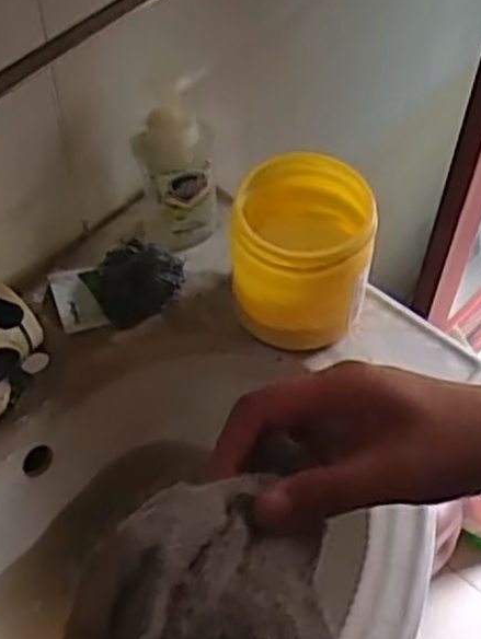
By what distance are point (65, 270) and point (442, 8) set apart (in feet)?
2.261

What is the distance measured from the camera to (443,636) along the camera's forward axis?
50.59 inches

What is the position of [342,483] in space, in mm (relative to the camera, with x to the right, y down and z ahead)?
(38, 61, 321)

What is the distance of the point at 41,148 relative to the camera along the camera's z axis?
68.6cm

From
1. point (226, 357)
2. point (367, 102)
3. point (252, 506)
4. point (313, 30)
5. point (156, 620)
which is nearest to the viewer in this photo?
point (156, 620)

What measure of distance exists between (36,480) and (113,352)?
122 mm

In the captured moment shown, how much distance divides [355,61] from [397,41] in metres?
0.064

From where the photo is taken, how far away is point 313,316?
665 mm

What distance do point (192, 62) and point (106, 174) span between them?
47.5cm

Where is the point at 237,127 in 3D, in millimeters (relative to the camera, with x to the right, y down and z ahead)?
(-5, -294, 1321)

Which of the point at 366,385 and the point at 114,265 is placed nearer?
the point at 366,385

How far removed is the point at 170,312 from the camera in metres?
0.735

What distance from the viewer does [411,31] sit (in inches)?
46.74

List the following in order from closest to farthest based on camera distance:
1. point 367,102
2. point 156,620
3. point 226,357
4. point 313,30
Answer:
point 156,620
point 226,357
point 313,30
point 367,102

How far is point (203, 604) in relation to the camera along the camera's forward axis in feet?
0.923

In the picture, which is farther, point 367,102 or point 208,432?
point 367,102

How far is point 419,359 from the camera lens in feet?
2.363

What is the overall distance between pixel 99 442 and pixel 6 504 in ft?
0.305

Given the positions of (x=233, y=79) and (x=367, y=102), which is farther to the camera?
(x=367, y=102)

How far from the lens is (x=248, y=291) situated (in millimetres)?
666

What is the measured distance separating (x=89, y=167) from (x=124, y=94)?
0.072m

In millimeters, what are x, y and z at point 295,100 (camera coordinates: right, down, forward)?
(81, -328, 1290)

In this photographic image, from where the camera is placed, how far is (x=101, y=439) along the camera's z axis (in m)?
0.722
